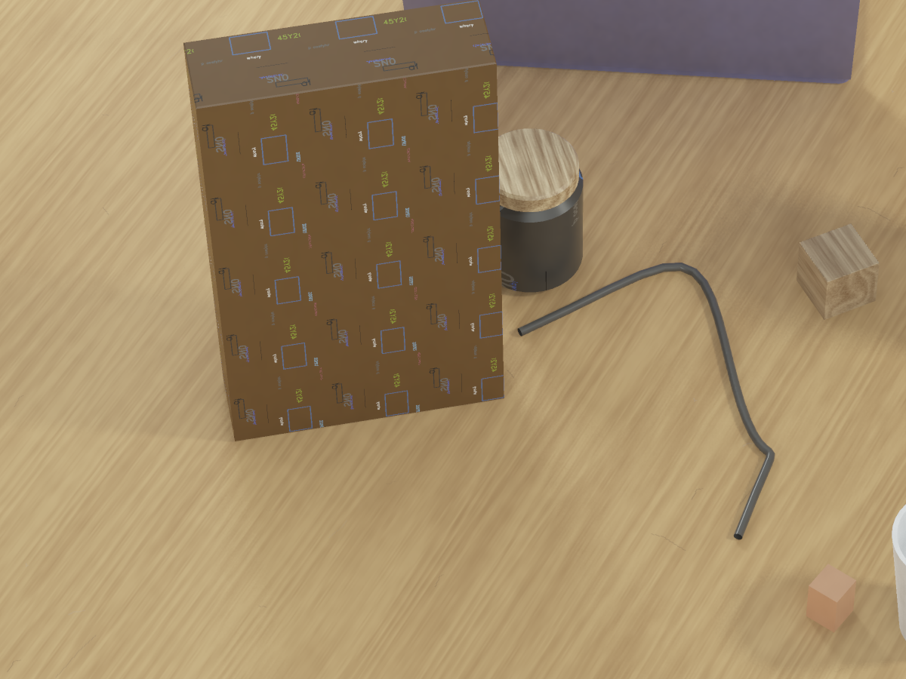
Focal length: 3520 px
* **the box at [352, 216] depth:** 7.0 feet.
* **pixel [358, 258] camera distance:** 7.1 feet.
* **depth reading for pixel [786, 69]:** 8.1 feet.
* **distance the box at [352, 216] to pixel [685, 59]:** 1.3 feet.
* **pixel [685, 59] depth:** 8.1 feet.
* **the block at [830, 597] depth from viewpoint:** 7.1 feet.
* **the cube at [837, 271] distance to camera:** 7.6 feet.
